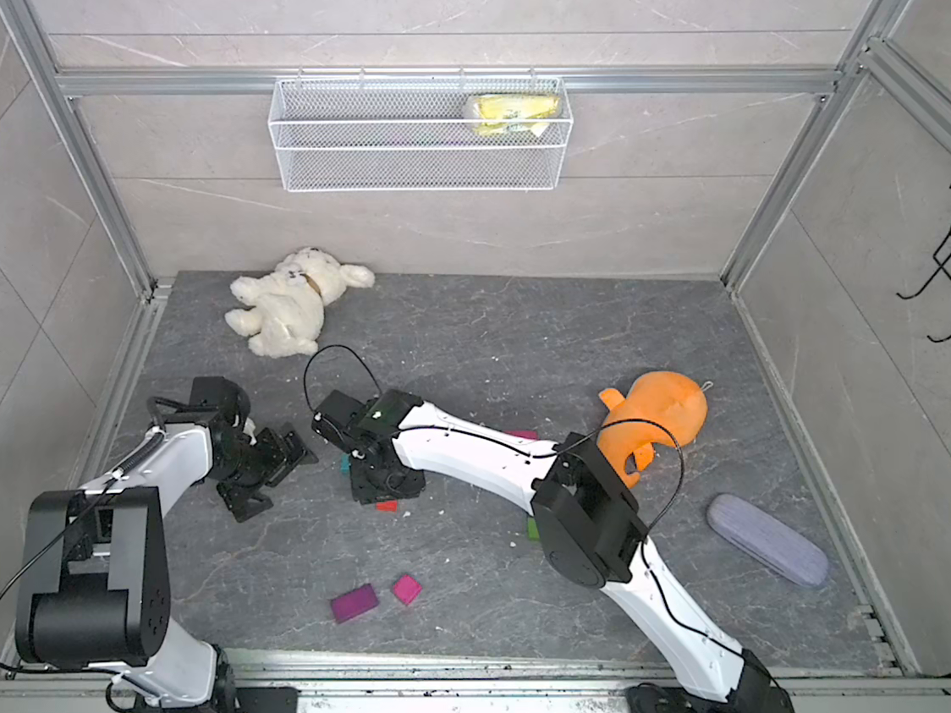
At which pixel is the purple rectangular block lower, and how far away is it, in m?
(347, 606), 0.837 m
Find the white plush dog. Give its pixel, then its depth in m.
(280, 315), 1.043 m
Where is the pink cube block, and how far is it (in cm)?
(407, 589), 84.6 cm
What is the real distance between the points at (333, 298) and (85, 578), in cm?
73.3
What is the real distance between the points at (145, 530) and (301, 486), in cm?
49.4
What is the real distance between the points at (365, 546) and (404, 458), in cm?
27.6
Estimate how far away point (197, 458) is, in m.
0.657
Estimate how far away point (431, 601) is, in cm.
84.4
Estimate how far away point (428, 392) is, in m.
1.067
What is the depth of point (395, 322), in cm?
117.0
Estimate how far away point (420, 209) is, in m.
1.139
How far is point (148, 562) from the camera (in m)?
0.464
